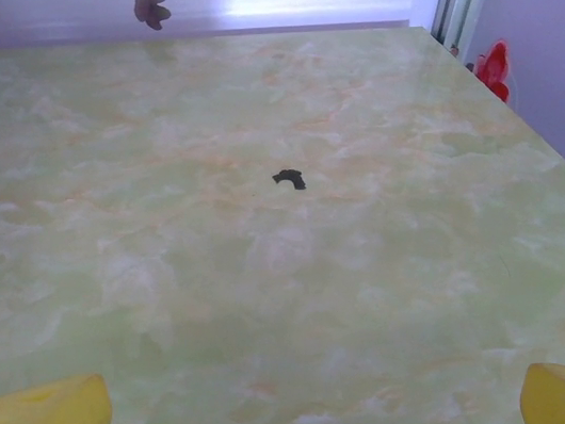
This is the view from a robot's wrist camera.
distance camera to the surface at (358, 109):
12.3 in
camera-to-surface at (241, 104) distance:
12.4 in
farther of the surface at (38, 310) and the surface at (385, 121):
the surface at (385, 121)
depth of the surface at (145, 277):
7.9 in
the surface at (557, 411) z distance from camera:
3.0 in
